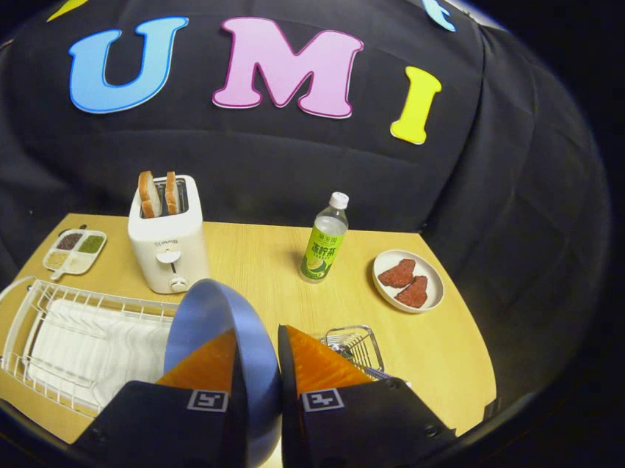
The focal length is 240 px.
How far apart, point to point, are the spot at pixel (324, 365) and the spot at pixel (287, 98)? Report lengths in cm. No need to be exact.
55 cm.

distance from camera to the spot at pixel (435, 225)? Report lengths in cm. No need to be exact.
99 cm.

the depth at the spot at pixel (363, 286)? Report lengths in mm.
505 mm.

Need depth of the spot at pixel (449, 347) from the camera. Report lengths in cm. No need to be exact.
40 cm.

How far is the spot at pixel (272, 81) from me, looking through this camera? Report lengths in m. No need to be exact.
0.42 m.

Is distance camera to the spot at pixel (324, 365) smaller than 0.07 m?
No.

